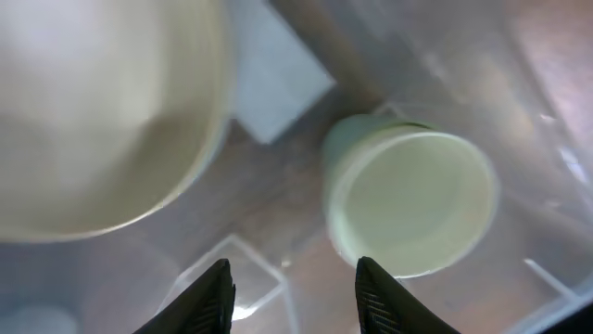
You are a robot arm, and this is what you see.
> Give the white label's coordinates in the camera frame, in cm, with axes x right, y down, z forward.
(-1.5, -6.5, 22.0)
